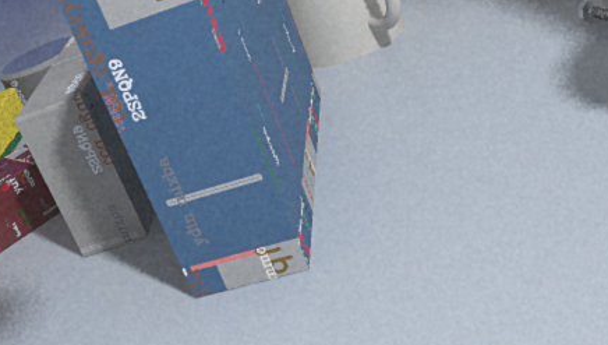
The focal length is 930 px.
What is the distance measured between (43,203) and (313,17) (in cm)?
22.3

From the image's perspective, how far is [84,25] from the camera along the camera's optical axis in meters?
0.385

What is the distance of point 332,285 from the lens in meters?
0.419

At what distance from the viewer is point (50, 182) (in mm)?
505

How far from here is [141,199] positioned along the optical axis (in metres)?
0.531

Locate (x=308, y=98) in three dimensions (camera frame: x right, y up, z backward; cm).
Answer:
(0.3, 4.5, -57.0)

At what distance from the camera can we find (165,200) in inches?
16.63

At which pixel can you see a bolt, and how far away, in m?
[598, 13], 0.559 m

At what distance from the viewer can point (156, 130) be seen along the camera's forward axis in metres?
0.406

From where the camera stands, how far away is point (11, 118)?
2.498 ft

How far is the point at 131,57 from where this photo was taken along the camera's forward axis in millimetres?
391

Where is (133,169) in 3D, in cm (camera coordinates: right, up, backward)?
(-9.8, 0.1, -53.2)

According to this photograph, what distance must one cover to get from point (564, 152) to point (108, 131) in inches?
9.27
